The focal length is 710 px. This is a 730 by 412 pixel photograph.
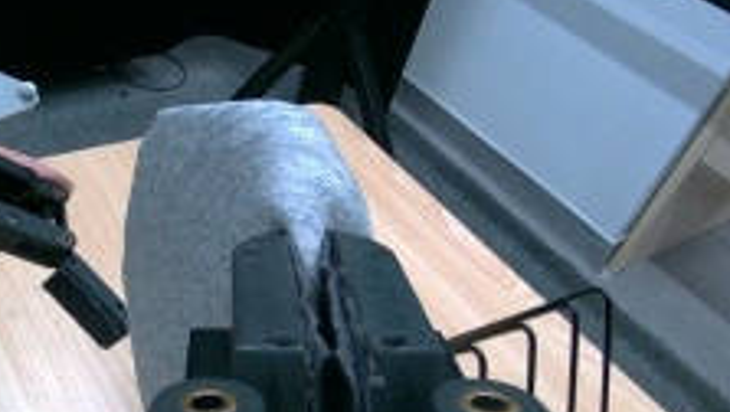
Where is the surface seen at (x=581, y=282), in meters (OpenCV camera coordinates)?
(0.455, 0.169, 1.620)

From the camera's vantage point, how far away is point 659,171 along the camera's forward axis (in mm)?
1528

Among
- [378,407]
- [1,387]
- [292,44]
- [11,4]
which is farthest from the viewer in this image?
[292,44]

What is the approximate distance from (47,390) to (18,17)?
1236mm

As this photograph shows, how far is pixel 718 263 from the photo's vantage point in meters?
1.799

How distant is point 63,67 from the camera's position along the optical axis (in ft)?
5.169

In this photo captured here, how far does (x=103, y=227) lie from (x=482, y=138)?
1.383m

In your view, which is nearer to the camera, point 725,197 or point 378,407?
point 378,407

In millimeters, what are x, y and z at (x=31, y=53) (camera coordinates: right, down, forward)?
(-737, -339, 1494)

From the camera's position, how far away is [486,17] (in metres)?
1.744

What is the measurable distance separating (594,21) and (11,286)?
4.438 feet

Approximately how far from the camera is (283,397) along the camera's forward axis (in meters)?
0.076

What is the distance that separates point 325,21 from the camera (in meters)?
1.676

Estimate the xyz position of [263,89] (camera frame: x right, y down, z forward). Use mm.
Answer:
(-237, -265, 1631)

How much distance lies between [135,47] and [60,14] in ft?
0.711

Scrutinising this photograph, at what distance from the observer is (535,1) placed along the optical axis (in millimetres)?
1638

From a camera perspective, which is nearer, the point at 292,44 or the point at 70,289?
the point at 70,289

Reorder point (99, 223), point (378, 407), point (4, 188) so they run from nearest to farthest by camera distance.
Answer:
1. point (378, 407)
2. point (4, 188)
3. point (99, 223)

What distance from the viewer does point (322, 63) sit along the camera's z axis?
68.38 inches

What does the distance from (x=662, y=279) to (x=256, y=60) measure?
1141 millimetres

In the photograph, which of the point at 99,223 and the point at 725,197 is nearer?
the point at 99,223

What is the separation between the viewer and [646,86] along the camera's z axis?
59.21 inches

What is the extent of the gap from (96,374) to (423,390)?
0.427m
